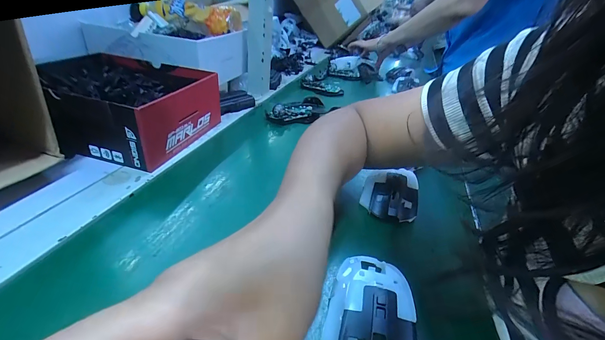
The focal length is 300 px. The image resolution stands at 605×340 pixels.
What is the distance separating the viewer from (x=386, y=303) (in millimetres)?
219

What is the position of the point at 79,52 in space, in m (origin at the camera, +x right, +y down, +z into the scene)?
(-0.423, -0.222, 0.560)

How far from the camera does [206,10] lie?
22.73 inches

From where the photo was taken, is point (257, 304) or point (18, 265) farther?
point (18, 265)

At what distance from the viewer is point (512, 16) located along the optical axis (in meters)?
0.703

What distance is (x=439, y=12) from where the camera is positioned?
28.94 inches

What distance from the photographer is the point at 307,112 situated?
59.2 cm

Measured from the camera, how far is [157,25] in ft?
1.880

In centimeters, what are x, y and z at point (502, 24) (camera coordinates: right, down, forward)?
(48.4, -35.4, 71.8)

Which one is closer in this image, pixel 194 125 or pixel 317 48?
pixel 194 125

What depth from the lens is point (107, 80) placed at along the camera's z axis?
1.538 feet

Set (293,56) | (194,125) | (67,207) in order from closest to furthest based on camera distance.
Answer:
(67,207), (194,125), (293,56)

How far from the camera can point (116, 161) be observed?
396mm

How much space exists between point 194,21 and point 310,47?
559mm

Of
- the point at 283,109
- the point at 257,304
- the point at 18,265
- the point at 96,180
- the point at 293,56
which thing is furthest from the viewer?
the point at 293,56

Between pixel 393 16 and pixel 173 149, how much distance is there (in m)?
2.251

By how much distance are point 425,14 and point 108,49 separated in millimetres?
696

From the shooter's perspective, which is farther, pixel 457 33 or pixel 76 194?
pixel 457 33

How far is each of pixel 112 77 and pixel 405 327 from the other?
53.1 cm

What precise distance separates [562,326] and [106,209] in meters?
0.399

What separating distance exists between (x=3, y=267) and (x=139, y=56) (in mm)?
393

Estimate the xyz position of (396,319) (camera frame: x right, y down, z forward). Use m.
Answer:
(0.069, 0.110, 0.218)

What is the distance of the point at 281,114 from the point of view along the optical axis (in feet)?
1.838
